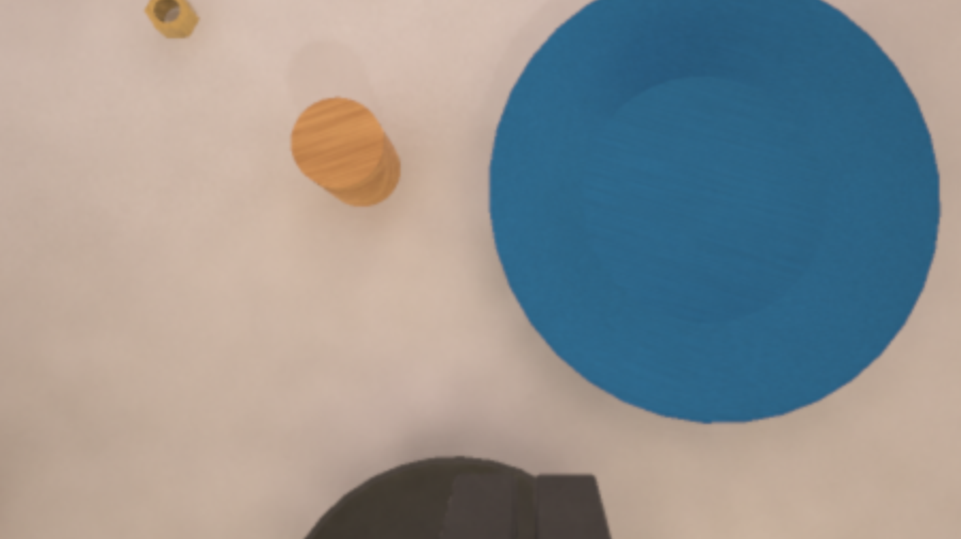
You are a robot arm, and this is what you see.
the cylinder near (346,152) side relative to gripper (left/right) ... Left
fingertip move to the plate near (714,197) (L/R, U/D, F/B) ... Right 4 inches, up 2 inches and forward 8 inches
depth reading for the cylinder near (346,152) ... 10 inches
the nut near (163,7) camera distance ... 12 inches
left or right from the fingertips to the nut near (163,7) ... Left
